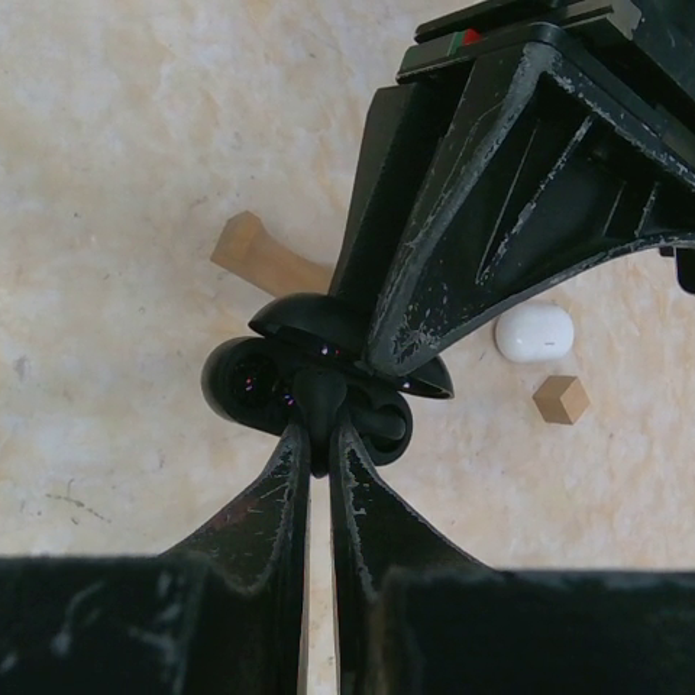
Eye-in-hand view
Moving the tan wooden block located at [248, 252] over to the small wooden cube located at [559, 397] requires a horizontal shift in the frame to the right.
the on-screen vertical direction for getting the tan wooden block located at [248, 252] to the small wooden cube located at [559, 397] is down
